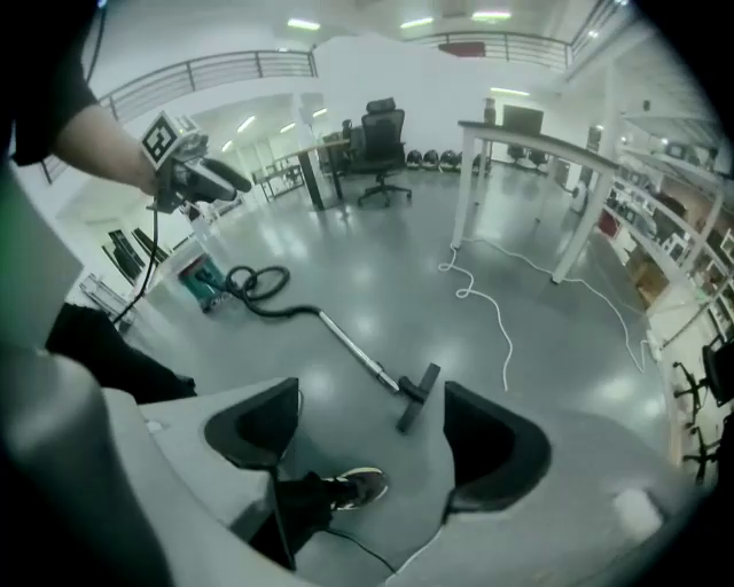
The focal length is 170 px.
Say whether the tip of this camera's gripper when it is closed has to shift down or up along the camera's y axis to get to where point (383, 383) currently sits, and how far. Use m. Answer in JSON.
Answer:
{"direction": "down", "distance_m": 0.308}

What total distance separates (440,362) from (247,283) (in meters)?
1.390

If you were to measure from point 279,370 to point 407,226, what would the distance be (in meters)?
1.425

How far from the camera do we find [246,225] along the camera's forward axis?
8.310ft

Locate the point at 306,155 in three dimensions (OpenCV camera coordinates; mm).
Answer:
(-802, -1769, 1795)

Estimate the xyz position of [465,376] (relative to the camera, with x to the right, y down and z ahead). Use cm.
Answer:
(37.9, 33.3, 59.1)

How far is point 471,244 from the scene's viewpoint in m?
1.137

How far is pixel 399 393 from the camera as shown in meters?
0.599

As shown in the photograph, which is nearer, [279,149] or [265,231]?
[265,231]

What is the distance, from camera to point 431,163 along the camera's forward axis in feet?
10.121

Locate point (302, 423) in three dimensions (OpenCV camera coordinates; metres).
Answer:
(-0.268, 0.524, 0.565)

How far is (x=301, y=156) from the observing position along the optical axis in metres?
1.816

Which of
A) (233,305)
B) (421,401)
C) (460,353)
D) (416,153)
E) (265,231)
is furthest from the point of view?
(416,153)

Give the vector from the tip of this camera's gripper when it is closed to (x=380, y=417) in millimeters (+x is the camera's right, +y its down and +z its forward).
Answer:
(47, 409, 445)

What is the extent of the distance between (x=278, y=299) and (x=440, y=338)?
3.292 ft

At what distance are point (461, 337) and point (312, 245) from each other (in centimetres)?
136.3

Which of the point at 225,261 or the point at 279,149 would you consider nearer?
the point at 225,261

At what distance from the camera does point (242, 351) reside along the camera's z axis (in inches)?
32.62

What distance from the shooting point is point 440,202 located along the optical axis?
1.753m

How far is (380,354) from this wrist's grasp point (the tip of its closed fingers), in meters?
0.654

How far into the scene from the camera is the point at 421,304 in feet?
2.830

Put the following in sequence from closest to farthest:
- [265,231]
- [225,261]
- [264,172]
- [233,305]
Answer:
[233,305]
[225,261]
[265,231]
[264,172]

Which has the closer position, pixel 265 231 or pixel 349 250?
pixel 349 250

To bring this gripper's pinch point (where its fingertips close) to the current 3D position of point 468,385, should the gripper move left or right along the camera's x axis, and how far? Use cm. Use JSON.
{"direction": "right", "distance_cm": 39.1}

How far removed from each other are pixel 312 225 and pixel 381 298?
1.387 m

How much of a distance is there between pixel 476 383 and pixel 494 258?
852mm

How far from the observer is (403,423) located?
0.513 m
